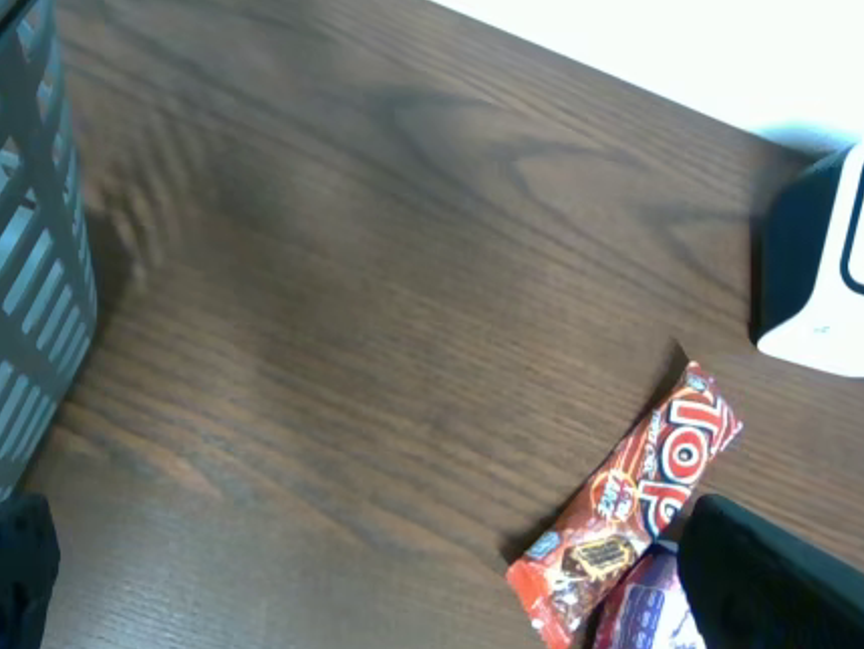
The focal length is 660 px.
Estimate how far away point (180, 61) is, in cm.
39.1
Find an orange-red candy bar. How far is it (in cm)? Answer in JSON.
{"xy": [633, 496], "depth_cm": 34.7}
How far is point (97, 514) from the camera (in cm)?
30.9
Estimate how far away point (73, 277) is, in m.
0.262
